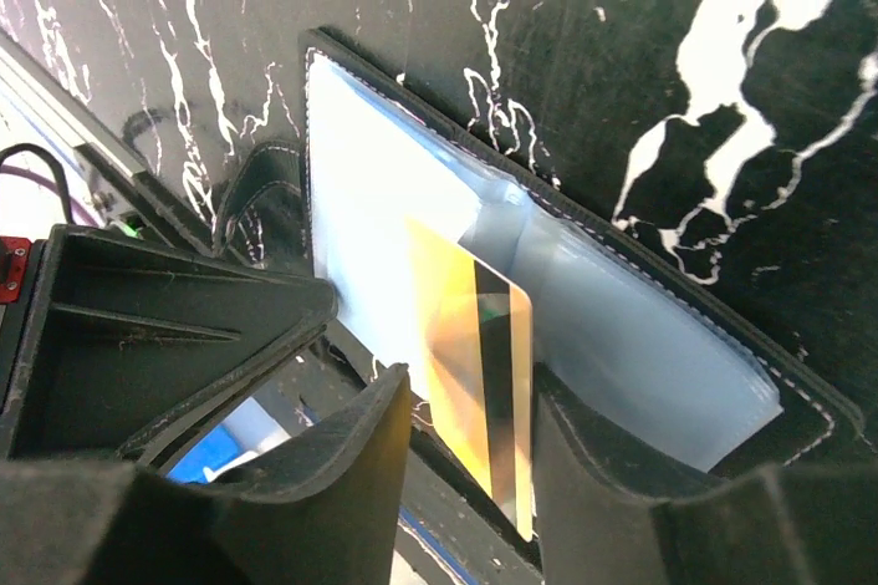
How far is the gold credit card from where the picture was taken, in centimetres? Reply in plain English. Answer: Maybe 13.0 centimeters.
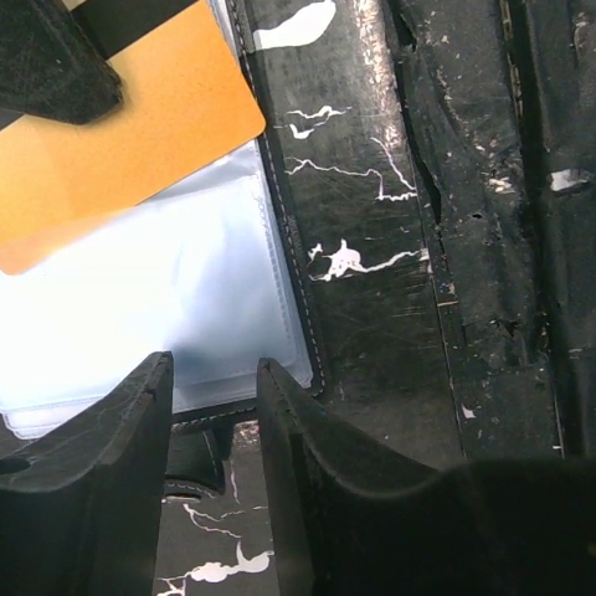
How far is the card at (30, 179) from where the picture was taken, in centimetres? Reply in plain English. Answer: Maybe 14.0 centimeters.
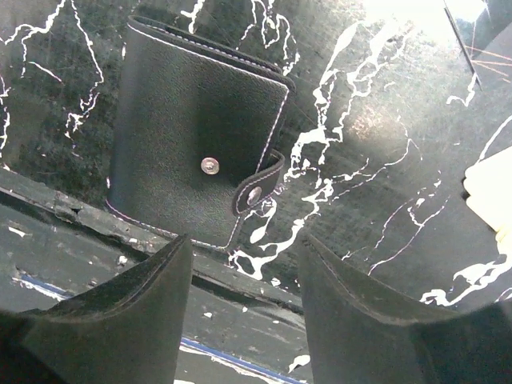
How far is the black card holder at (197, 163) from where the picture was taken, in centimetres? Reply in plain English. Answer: Maybe 17.2 centimeters.
